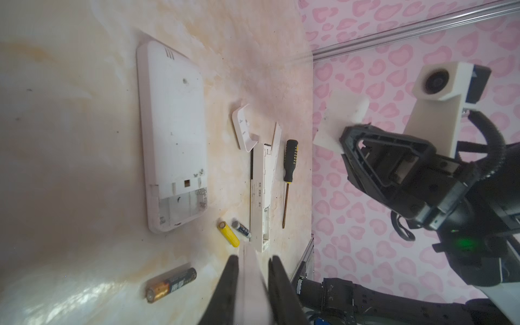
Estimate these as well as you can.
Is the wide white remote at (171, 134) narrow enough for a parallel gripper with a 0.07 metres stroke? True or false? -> true
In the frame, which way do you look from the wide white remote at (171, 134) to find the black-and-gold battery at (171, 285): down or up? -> down
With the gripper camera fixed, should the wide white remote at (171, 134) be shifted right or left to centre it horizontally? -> right
